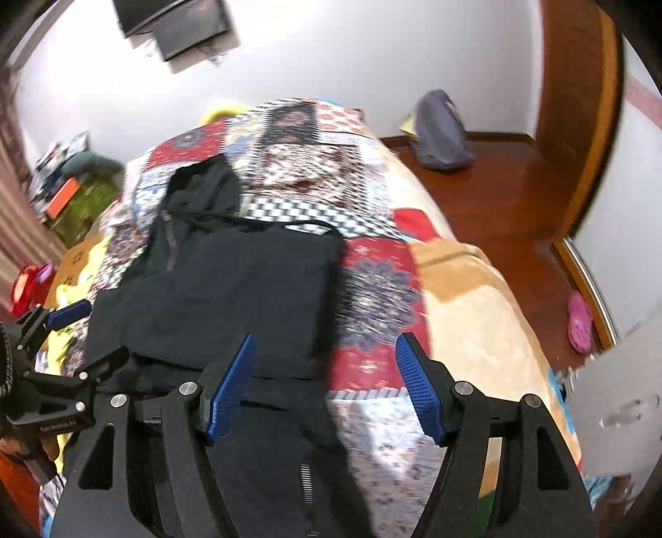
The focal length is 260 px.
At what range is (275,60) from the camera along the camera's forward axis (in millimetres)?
983

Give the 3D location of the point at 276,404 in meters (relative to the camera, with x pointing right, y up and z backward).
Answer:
(-0.042, -0.125, -0.215)

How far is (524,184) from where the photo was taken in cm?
105.2

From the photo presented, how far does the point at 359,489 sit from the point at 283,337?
0.563ft

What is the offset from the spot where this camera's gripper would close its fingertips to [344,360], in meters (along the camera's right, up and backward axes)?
(0.023, -0.057, -0.127)

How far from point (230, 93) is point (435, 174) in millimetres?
1209

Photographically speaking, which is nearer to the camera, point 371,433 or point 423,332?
point 371,433

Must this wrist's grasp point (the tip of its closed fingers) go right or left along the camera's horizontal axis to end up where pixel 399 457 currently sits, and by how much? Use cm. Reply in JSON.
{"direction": "right", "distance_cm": 6.8}

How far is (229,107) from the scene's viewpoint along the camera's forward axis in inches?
45.90

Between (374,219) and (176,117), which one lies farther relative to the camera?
(176,117)

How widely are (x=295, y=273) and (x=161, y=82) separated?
5.062 feet

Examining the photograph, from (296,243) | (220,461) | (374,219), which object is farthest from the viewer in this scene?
(374,219)

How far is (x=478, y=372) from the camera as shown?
0.211 metres

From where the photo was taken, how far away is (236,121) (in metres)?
0.670

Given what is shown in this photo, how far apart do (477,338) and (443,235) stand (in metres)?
0.242

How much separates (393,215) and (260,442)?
1.303 ft

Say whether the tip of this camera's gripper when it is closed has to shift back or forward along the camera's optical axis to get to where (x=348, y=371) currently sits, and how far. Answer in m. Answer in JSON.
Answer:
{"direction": "forward", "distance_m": 0.118}

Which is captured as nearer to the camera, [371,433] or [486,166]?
[371,433]

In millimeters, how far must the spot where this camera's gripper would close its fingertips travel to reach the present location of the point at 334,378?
138

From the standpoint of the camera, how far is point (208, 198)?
0.395 metres

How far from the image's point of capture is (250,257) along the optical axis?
1.011ft

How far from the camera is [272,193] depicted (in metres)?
0.462

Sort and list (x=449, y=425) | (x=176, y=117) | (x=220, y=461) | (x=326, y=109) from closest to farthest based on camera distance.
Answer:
(x=449, y=425) < (x=220, y=461) < (x=326, y=109) < (x=176, y=117)

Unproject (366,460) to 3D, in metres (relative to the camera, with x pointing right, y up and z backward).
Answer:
(0.040, -0.168, -0.180)

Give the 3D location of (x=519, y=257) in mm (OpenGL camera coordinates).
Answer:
(798, 58, -806)

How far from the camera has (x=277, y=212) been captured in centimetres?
40.6

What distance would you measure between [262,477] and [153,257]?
381mm
